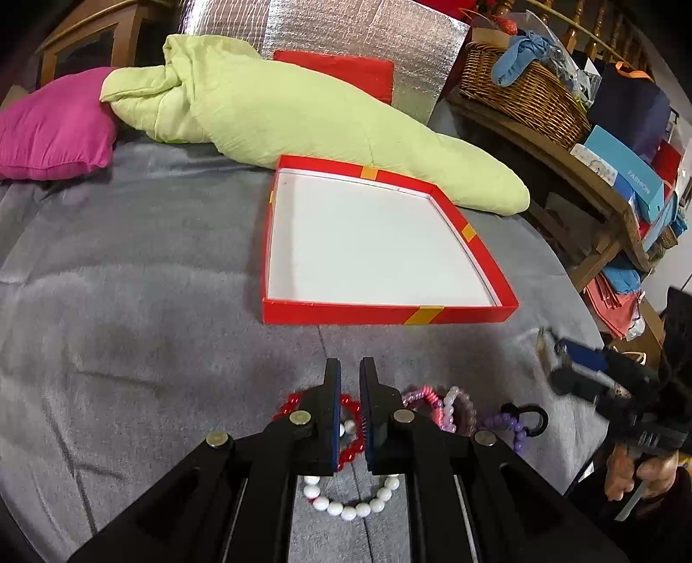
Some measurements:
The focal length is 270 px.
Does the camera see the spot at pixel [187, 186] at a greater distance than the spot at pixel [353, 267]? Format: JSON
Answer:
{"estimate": true}
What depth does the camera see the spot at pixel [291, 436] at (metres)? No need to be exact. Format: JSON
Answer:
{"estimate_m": 0.07}
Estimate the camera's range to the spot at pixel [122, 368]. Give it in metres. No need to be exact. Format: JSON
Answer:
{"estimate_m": 0.14}
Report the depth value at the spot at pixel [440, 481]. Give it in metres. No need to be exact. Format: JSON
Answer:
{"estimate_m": 0.05}
